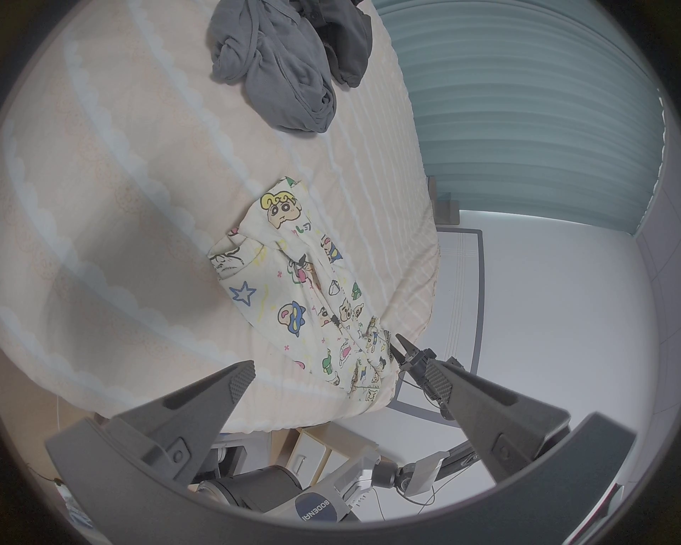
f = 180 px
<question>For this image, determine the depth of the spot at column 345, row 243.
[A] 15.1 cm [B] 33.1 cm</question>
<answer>B</answer>
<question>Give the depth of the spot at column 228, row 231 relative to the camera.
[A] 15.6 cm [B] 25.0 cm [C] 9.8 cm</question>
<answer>A</answer>
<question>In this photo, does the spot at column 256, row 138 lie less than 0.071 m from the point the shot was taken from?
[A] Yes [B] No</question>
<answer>B</answer>
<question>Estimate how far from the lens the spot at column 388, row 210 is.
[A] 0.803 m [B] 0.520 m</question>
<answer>B</answer>
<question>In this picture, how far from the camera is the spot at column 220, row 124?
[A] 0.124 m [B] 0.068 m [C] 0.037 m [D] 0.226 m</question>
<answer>A</answer>
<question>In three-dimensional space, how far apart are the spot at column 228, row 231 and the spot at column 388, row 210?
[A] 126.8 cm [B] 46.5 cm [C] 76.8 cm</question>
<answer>B</answer>
